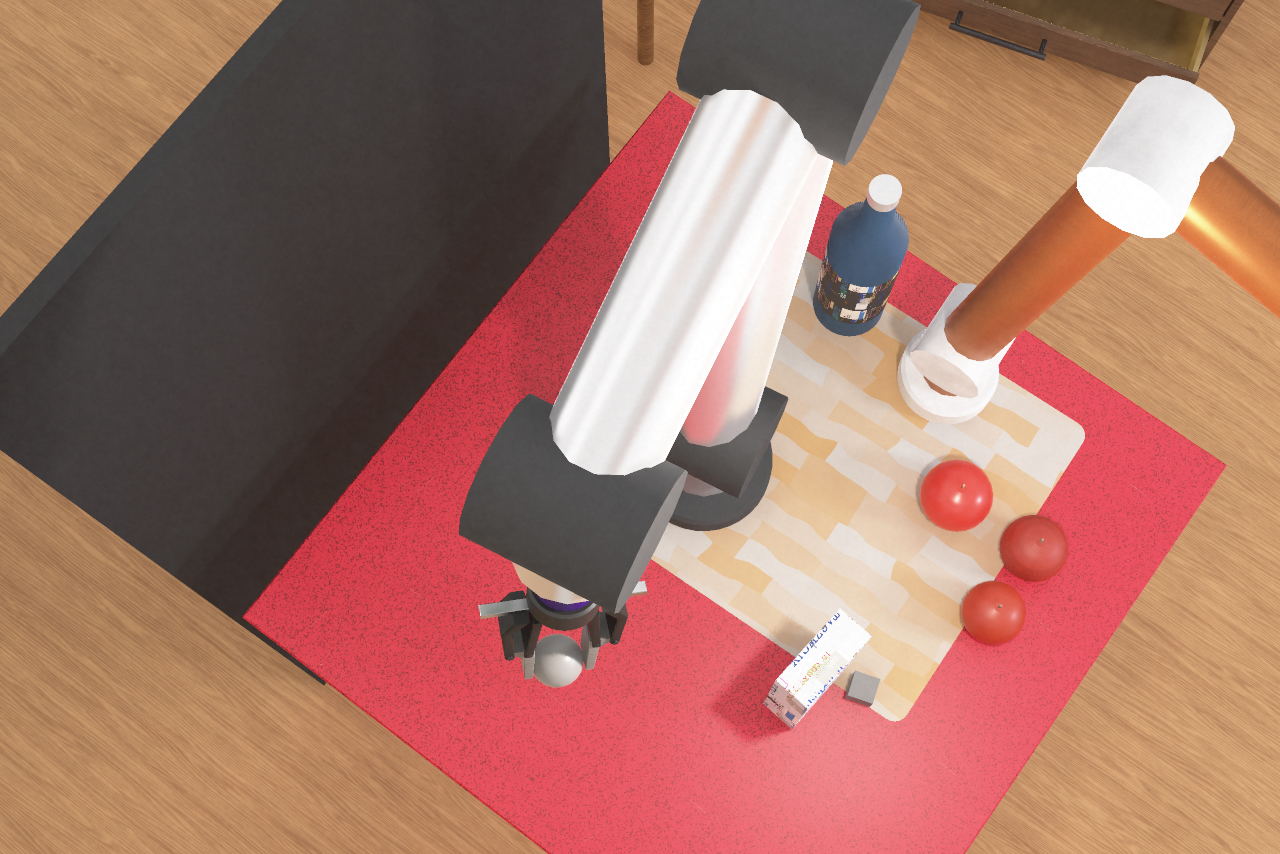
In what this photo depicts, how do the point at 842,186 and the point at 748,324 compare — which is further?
the point at 842,186

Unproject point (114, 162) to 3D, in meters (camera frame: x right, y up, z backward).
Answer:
(-0.884, 0.445, -2.938)

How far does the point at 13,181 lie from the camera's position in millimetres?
2929

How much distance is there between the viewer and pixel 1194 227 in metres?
1.23

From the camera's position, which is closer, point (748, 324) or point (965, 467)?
point (748, 324)

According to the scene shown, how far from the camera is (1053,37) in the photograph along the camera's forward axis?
2.83 metres

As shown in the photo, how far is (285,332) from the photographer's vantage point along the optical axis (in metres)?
1.69

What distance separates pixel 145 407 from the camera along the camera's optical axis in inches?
59.99

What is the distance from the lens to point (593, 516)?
1120 millimetres

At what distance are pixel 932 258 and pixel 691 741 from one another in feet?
4.45

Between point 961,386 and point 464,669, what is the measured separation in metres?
0.57

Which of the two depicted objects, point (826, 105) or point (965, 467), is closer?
point (826, 105)

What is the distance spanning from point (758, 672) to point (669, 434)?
2.221 feet

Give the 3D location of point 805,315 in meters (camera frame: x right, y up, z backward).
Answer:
(0.177, 0.119, -1.866)

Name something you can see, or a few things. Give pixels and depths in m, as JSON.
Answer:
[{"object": "cube", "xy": [862, 688], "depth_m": 1.732}, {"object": "bottle", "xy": [862, 260], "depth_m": 1.668}]

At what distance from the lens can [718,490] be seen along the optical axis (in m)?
1.76

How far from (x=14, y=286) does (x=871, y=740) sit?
178.2cm

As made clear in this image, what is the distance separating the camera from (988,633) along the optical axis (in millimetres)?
1725
